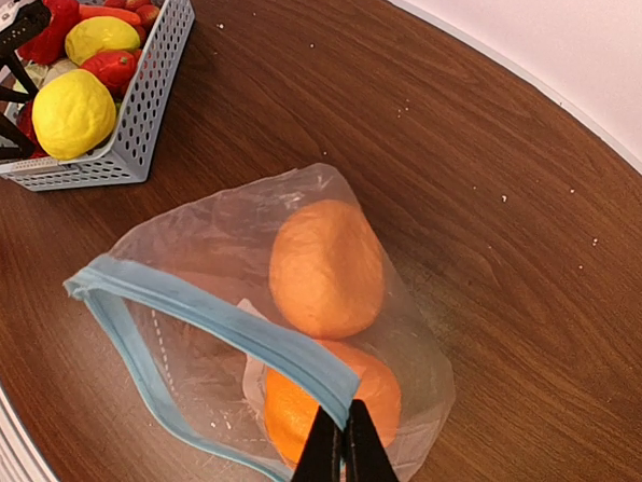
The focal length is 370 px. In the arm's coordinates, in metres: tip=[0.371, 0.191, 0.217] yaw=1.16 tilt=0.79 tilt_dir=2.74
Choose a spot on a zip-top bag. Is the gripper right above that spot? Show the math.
Zip-top bag: at (312, 308)
Spot straight below the gripper: (349, 380)
Gap right in the image ≈ -0.019 m
Gap up in the image ≈ 0.046 m
Image right, in the arm's axes = (cos(yaw), sin(yaw)) = (cos(1.16), sin(1.16)) = (0.399, 0.917)
Image up, in the arm's axes = (-sin(yaw), cos(yaw)) = (-0.917, 0.399)
Move = gap right · image right + gap up · image up = -0.019 · (0.399, 0.917) + 0.046 · (-0.917, 0.399) = (-0.050, 0.001) m
New position = tip + move = (0.371, 0.191) + (-0.050, 0.001) = (0.321, 0.192) m
Length of the move = √((-0.050)² + 0.001²) = 0.050 m
Lined up (within 0.02 m)? 0.050 ≥ 0.02, so no
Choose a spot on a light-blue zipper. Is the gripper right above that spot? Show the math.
Light-blue zipper: at (294, 352)
Spot straight below the gripper: (349, 380)
Gap right in the image ≈ -0.012 m
Gap up in the image ≈ 0.019 m
Image right, in the arm's axes = (cos(yaw), sin(yaw)) = (cos(1.16), sin(1.16)) = (0.399, 0.917)
Image up, in the arm's axes = (-sin(yaw), cos(yaw)) = (-0.917, 0.399)
Move = gap right · image right + gap up · image up = -0.012 · (0.399, 0.917) + 0.019 · (-0.917, 0.399) = (-0.022, -0.003) m
New position = tip + move = (0.371, 0.191) + (-0.022, -0.003) = (0.349, 0.188) m
Length of the move = √((-0.022)² + (-0.003)²) = 0.022 m
Lined up (within 0.02 m)? 0.022 ≥ 0.02, so no
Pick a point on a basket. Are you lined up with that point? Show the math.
Basket: at (122, 161)
Spot straight below the gripper: (349, 380)
Gap right in the image ≈ -0.207 m
Gap up in the image ≈ 0.180 m
Image right, in the arm's axes = (cos(yaw), sin(yaw)) = (cos(1.16), sin(1.16)) = (0.399, 0.917)
Image up, in the arm's axes = (-sin(yaw), cos(yaw)) = (-0.917, 0.399)
Move = gap right · image right + gap up · image up = -0.207 · (0.399, 0.917) + 0.180 · (-0.917, 0.399) = (-0.248, -0.118) m
New position = tip + move = (0.371, 0.191) + (-0.248, -0.118) = (0.123, 0.073) m
Length of the move = √((-0.248)² + (-0.118)²) = 0.275 m
Lined up (within 0.02 m)? 0.275 ≥ 0.02, so no
